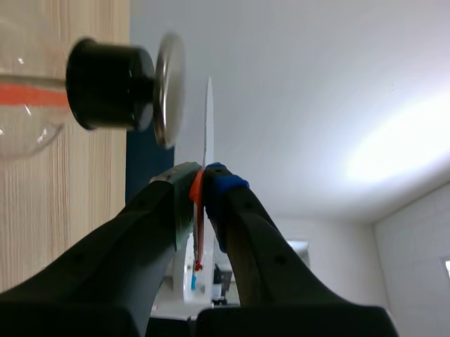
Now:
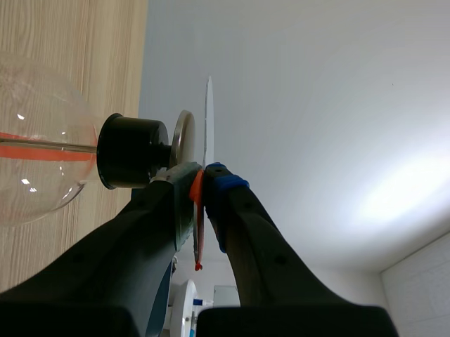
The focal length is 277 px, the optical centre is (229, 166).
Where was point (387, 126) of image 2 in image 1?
[392, 77]
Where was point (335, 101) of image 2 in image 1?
[339, 49]
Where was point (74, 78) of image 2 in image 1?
[48, 11]
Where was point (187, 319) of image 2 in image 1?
[189, 267]
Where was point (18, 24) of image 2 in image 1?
out of view
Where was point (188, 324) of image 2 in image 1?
[189, 272]
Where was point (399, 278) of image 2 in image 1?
[390, 229]
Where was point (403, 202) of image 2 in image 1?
[401, 157]
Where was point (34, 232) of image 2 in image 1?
[21, 183]
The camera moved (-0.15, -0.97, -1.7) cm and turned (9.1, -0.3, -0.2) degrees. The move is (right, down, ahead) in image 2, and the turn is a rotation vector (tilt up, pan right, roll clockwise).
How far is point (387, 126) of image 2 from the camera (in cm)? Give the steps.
In image 1: (392, 77)
Lens distortion: small
Corrected for the turn = (392, 77) rotated by (-9.1, 0.3, 0.2) degrees = (388, 124)
Shift in y = 124 - 126 = -2 px, too small to triangulate
Estimated depth: about 121.9 cm
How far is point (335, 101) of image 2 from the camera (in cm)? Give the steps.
In image 1: (339, 49)
Lens distortion: small
Corrected for the turn = (339, 49) rotated by (-9.1, 0.3, 0.2) degrees = (335, 98)
Shift in y = 98 - 101 = -3 px, too small to triangulate
Estimated depth: about 112.6 cm
